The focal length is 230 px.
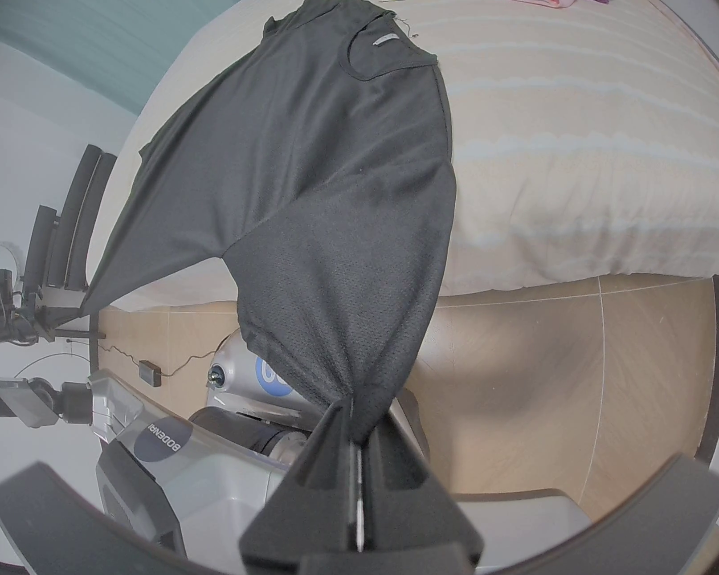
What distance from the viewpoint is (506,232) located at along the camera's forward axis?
0.16 metres

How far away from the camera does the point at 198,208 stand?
22.5 cm

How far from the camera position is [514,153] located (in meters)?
0.14

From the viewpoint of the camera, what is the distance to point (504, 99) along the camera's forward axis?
0.14m

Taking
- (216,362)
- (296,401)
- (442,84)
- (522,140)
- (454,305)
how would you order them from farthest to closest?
1. (454,305)
2. (216,362)
3. (296,401)
4. (442,84)
5. (522,140)

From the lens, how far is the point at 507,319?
482mm

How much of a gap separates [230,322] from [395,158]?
31.32 inches

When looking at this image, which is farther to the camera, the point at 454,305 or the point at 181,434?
the point at 454,305

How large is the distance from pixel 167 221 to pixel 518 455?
822 mm

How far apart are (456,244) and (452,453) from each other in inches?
21.65

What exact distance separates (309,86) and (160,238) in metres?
0.27

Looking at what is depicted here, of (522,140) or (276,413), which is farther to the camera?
(276,413)

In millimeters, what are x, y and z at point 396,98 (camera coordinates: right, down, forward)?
(34, -166, 167)

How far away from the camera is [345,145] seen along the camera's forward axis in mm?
173

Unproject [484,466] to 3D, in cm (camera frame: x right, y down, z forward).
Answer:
(30.5, 43.4, 43.8)

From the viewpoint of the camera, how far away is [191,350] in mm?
808

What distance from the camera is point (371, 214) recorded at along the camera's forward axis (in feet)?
0.52

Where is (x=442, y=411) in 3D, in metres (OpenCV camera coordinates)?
(0.199, 0.295, 0.499)

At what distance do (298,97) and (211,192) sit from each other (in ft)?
0.46

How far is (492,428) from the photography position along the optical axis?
45.1 cm

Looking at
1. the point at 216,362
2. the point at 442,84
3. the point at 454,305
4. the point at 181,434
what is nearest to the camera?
the point at 442,84

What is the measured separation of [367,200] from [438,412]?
530 mm

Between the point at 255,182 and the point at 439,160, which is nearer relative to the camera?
the point at 439,160
